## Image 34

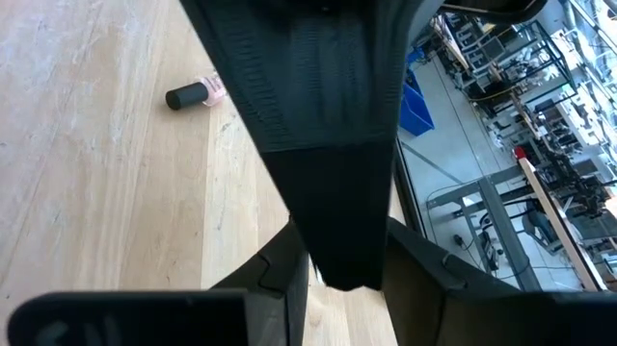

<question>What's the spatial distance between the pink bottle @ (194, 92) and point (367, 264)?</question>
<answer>I'd say 8.5 in.</answer>
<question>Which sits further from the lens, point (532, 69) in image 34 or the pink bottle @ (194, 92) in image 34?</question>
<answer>Point (532, 69) in image 34 is the farther one.</answer>
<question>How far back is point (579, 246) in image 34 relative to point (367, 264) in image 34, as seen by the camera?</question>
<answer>Looks like 77.3 in.</answer>
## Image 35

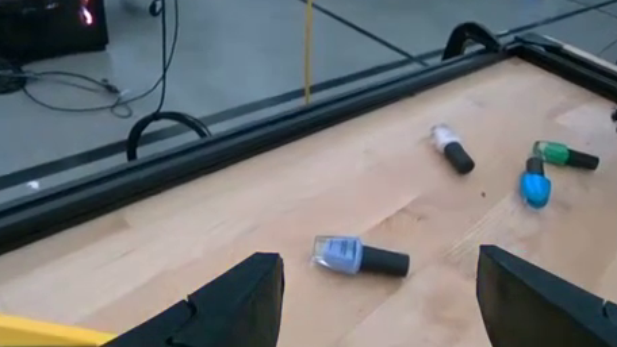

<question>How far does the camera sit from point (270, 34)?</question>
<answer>109.0 in from the camera.</answer>
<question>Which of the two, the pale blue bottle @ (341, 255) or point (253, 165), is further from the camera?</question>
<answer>Point (253, 165) lies farther out.</answer>
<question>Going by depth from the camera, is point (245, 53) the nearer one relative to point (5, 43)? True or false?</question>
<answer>False</answer>
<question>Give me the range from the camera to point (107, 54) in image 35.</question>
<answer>Close to 88.9 in.</answer>
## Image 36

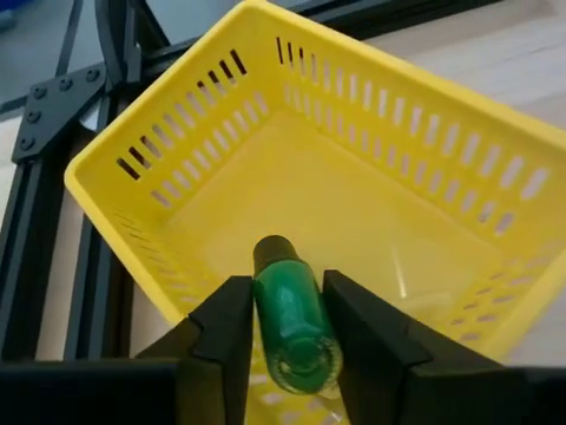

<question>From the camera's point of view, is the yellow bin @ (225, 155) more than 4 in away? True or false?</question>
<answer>True</answer>
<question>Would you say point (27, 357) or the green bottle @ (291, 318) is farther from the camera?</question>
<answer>I'd go with point (27, 357).</answer>
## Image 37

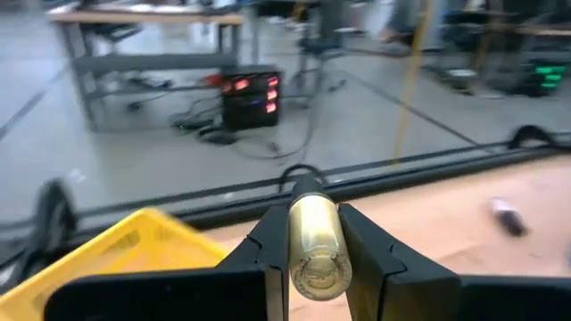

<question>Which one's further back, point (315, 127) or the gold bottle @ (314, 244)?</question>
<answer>Point (315, 127), I'd say.</answer>
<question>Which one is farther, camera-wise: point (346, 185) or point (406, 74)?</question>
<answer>The more distant is point (406, 74).</answer>
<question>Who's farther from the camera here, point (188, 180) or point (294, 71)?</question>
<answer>Point (294, 71) is the farther one.</answer>
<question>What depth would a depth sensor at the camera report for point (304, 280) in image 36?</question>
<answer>Its depth is about 3.8 in.</answer>
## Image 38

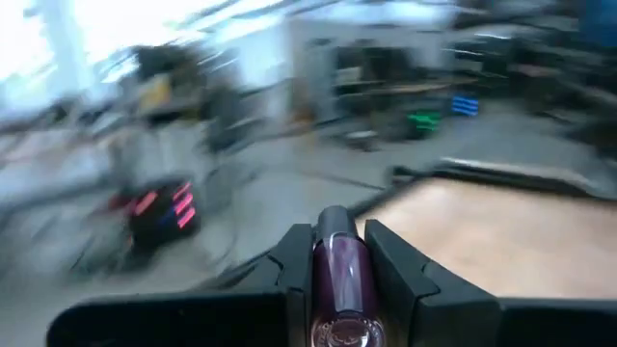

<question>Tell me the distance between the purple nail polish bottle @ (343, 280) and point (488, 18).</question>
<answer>It comes to 212.8 in.</answer>
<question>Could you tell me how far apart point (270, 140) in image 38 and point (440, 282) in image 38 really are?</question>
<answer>They're about 178.8 in apart.</answer>
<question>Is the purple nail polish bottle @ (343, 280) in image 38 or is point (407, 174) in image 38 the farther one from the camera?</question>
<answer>Point (407, 174) in image 38 is the farther one.</answer>
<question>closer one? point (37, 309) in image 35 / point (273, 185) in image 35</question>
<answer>Point (37, 309) in image 35 is in front.</answer>
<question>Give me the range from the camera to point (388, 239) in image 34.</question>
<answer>3.4 in from the camera.</answer>
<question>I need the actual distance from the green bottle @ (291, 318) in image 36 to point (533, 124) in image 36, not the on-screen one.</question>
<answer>Close to 3.7 in.</answer>
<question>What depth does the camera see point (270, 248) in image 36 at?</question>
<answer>That's 4.8 in.</answer>
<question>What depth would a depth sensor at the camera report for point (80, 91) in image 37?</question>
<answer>That's 82.4 in.</answer>
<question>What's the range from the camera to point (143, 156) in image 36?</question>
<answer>It's 6.5 in away.</answer>
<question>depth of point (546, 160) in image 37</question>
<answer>Close to 20.3 in.</answer>
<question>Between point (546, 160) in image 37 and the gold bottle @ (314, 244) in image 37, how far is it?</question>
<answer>Around 25.0 in, point to point.</answer>
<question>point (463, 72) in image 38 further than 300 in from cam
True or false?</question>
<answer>False</answer>
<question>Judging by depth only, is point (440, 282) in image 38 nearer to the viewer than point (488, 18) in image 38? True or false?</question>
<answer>True</answer>
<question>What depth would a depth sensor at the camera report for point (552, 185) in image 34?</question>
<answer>93.0 in or so.</answer>
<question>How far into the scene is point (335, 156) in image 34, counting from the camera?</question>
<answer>2.4 in, roughly.</answer>
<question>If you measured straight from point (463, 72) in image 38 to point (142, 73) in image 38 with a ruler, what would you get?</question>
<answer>Close to 162.6 in.</answer>
